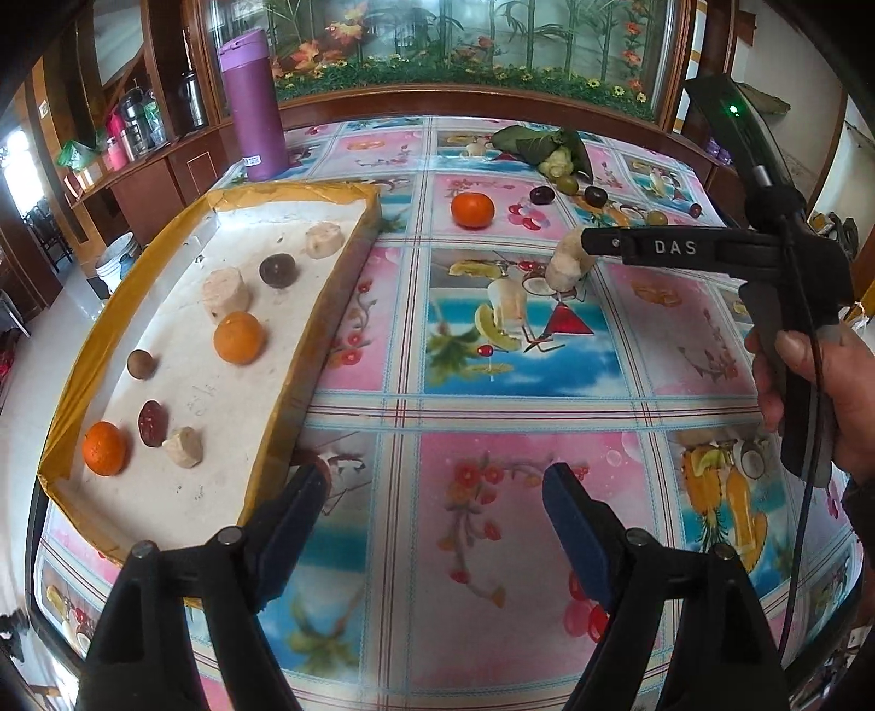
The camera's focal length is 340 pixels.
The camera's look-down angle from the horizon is 54°.
